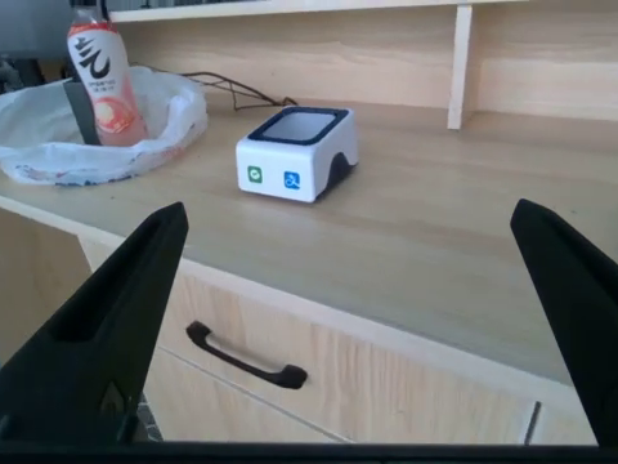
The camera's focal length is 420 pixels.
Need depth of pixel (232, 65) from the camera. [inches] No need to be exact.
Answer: 35 in.
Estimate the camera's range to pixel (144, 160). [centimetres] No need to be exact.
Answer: Approximately 54 cm.
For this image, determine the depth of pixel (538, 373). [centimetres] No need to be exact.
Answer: Depth: 24 cm.
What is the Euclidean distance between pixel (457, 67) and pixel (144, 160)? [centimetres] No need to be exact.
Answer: ~42 cm
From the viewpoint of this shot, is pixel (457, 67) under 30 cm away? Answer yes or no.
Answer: no
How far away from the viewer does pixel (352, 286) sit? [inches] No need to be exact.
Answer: About 12 in from the camera.
